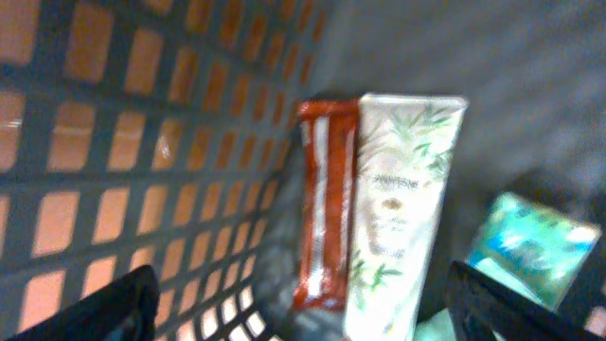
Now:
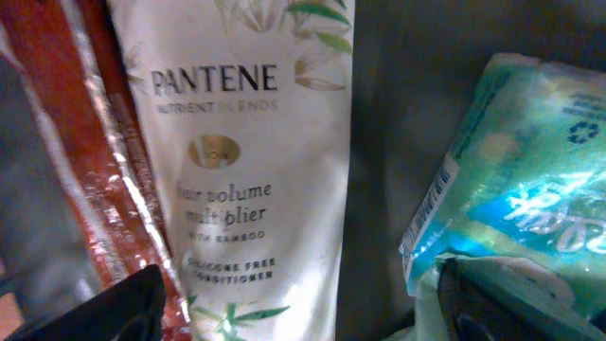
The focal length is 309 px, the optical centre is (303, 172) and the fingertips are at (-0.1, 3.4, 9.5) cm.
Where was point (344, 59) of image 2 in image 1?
[441, 183]
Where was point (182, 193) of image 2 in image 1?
[374, 217]
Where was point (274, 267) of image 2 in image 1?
[404, 253]
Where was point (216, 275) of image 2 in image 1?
[378, 251]
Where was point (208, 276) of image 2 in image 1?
[374, 251]
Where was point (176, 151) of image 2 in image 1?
[376, 202]
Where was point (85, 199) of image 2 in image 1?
[322, 216]
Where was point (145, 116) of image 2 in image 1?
[365, 189]
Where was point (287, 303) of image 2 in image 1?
[405, 270]
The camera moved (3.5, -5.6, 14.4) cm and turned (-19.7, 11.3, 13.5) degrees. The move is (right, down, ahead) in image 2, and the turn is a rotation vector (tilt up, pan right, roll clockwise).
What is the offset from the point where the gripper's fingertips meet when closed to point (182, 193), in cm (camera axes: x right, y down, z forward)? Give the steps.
Same point in image 1: (374, 217)
Lens distortion: small
With the camera's turn undone = (374, 217) rotated by (19.7, -11.3, -13.5) degrees = (308, 100)
Parallax in x = 308 − 182 = 126 px
Pixels from centre = 308 − 303 = 5 px
Depth = (focal length × move right − pixels from centre × move ahead) ÷ parallax = (309 × 3.5 − 5 × 14.4) ÷ 126 = (1081.5 − 72) ÷ 126 = 1009.5 ÷ 126 = 8.0 cm
Right of the camera = (x − centre x) × depth ÷ focal length = (182 − 303) × 8.0 ÷ 309 = -3.1 cm
Down from the camera = (y − centre y) × depth ÷ focal length = (193 − 172) × 8.0 ÷ 309 = 0.5 cm
From the fingertips = (right, down, depth) − fingertips = (-3.1, 0.5, 8.0) − (-0.1, 3.4, 9.5) = (-3.0, -2.9, -1.5) cm
Would the fingertips close on that exact spot? no
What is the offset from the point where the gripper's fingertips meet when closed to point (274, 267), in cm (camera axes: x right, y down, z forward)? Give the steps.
Same point in image 1: (404, 253)
Lens distortion: small
With the camera's turn undone = (404, 253) rotated by (19.7, -11.3, -13.5) degrees = (341, 127)
Parallax in y = 127 − 267 = -140 px
Pixels from centre = 127 − 172 = -45 px
Depth = (focal length × move down − pixels from centre × move ahead) ÷ parallax = (309 × (-5.6) − (-45) × 14.4) ÷ (-140) = (-1730.4 − (-648)) ÷ (-140) = -1082.4 ÷ (-140) = 7.7 cm
Right of the camera = (x − centre x) × depth ÷ focal length = (274 − 303) × 7.7 ÷ 309 = -0.7 cm
Down from the camera = (y − centre y) × depth ÷ focal length = (267 − 172) × 7.7 ÷ 309 = 2.4 cm
From the fingertips = (right, down, depth) − fingertips = (-0.7, 2.4, 7.7) − (-0.1, 3.4, 9.5) = (-0.6, -1.0, -1.8) cm
Would the fingertips close on that exact spot? maybe
